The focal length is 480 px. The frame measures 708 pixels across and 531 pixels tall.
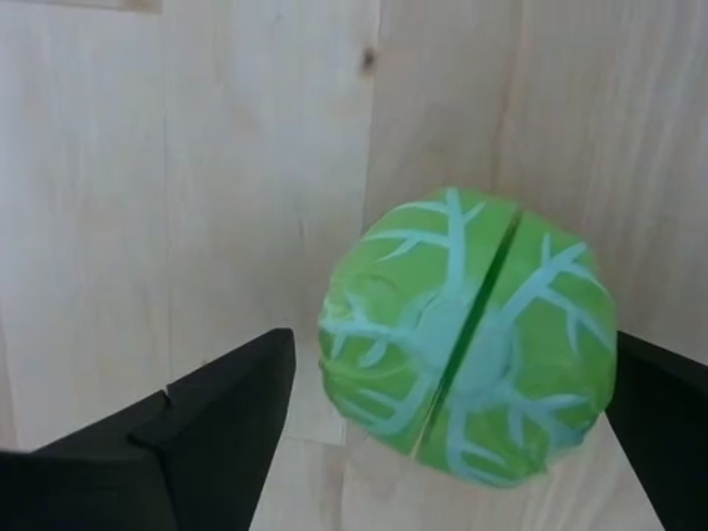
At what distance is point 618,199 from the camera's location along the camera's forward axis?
0.09 m

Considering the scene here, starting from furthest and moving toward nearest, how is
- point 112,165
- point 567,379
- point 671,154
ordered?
1. point 112,165
2. point 671,154
3. point 567,379

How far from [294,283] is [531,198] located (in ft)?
0.17

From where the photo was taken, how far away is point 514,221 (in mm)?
70

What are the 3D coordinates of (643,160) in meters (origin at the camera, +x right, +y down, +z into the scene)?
(0.055, -0.020, 0.085)

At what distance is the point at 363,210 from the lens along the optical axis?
9.8 centimetres

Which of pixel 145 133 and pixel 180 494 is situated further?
pixel 145 133

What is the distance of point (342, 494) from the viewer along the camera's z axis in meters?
0.12

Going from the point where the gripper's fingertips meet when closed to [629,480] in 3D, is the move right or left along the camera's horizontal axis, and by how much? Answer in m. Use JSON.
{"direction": "right", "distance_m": 0.040}

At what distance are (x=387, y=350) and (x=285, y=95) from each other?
0.06 metres

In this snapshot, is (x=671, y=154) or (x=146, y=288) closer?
(x=671, y=154)

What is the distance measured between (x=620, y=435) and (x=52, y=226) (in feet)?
0.43

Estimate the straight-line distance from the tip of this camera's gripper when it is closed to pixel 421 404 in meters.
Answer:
0.04

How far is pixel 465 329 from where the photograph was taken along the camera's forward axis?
0.06 metres

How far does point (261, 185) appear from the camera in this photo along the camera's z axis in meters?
0.10

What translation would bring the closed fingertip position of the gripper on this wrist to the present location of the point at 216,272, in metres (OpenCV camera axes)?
(-0.052, -0.019, 0.000)

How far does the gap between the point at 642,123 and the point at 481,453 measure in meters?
0.07

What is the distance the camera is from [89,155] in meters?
0.11

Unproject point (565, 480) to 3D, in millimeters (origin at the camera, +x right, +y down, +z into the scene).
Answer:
(48, 49, 104)

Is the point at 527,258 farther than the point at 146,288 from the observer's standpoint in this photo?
No

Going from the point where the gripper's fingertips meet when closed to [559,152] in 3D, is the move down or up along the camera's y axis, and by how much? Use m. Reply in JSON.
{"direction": "up", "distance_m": 0.042}

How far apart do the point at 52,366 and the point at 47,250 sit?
2.9 cm

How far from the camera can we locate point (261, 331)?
0.11m

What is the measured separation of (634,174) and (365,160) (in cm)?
5.2

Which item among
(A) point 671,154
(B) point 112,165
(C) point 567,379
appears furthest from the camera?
(B) point 112,165

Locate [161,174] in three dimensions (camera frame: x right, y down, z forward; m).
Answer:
(-0.040, -0.019, 0.105)

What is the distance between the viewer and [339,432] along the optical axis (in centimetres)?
11.2
